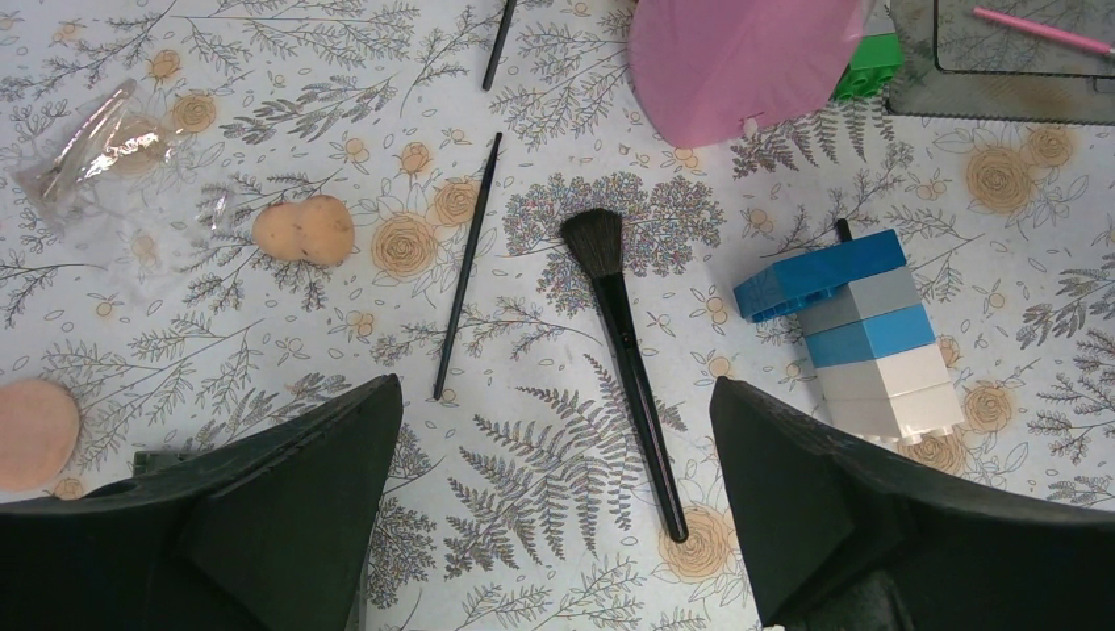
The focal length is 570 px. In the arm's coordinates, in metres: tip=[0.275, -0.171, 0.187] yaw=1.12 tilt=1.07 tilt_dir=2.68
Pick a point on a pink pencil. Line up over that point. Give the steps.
Pink pencil: at (1035, 29)
Where the gripper would land: (551, 414)
Offset right in the picture ≈ 0.308 m
Offset up in the picture ≈ 0.240 m
Picture right, in the arm's axes = (cos(yaw), sin(yaw)) = (cos(1.12), sin(1.12)) = (0.436, 0.900)
Picture up, in the arm's axes = (-sin(yaw), cos(yaw)) = (-0.900, 0.436)
Move = offset right × picture right + offset up × picture up = 0.308 × (0.436, 0.900) + 0.240 × (-0.900, 0.436) = (-0.082, 0.382) m
New position = tip + move = (0.275, -0.171) + (-0.082, 0.382) = (0.193, 0.211) m
Length of the move = √((-0.082)² + 0.382²) = 0.391 m
Lined up already (within 0.02 m)? 0.391 ≥ 0.02, so no
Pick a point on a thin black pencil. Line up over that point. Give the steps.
Thin black pencil: at (489, 167)
Where the gripper would land: (551, 414)
Offset right in the picture ≈ -0.038 m
Offset up in the picture ≈ 0.147 m
Picture right, in the arm's axes = (cos(yaw), sin(yaw)) = (cos(1.12), sin(1.12)) = (0.436, 0.900)
Picture up, in the arm's axes = (-sin(yaw), cos(yaw)) = (-0.900, 0.436)
Move = offset right × picture right + offset up × picture up = -0.038 × (0.436, 0.900) + 0.147 × (-0.900, 0.436) = (-0.149, 0.030) m
New position = tip + move = (0.275, -0.171) + (-0.149, 0.030) = (0.126, -0.141) m
Length of the move = √((-0.149)² + 0.030²) = 0.152 m
Lined up already (within 0.02 m)? 0.152 ≥ 0.02, so no
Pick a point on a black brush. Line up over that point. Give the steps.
Black brush: at (591, 229)
Where the gripper would land: (551, 414)
Offset right in the picture ≈ 0.022 m
Offset up in the picture ≈ 0.103 m
Picture right, in the arm's axes = (cos(yaw), sin(yaw)) = (cos(1.12), sin(1.12)) = (0.436, 0.900)
Picture up, in the arm's axes = (-sin(yaw), cos(yaw)) = (-0.900, 0.436)
Move = offset right × picture right + offset up × picture up = 0.022 × (0.436, 0.900) + 0.103 × (-0.900, 0.436) = (-0.083, 0.065) m
New position = tip + move = (0.275, -0.171) + (-0.083, 0.065) = (0.192, -0.106) m
Length of the move = √((-0.083)² + 0.065²) = 0.105 m
Lined up already (within 0.02 m)? 0.105 ≥ 0.02, so no
